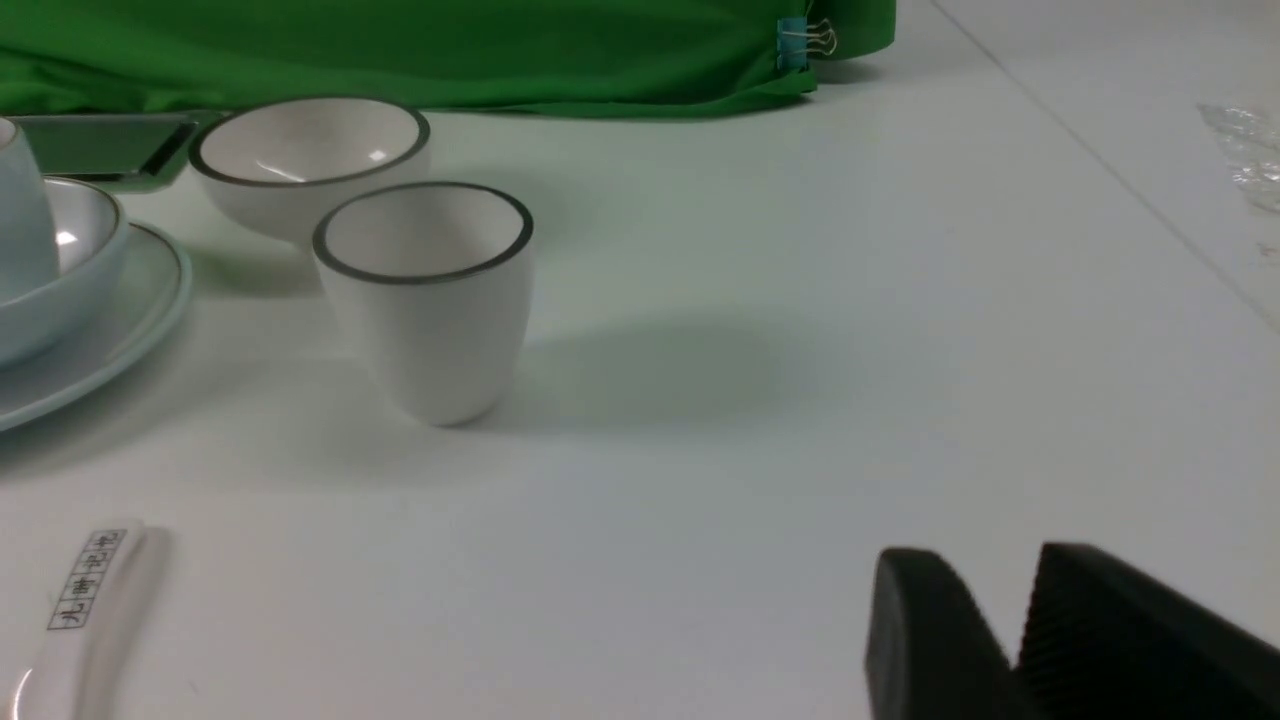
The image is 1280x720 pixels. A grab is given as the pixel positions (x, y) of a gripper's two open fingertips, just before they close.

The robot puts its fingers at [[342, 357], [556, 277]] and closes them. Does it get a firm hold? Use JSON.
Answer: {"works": true}

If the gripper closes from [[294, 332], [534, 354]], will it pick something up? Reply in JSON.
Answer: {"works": true}

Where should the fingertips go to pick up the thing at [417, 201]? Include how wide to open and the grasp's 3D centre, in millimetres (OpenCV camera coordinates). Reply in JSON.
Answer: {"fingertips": [[311, 309], [550, 282]], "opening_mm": 90, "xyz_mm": [-86, -31, 350]}

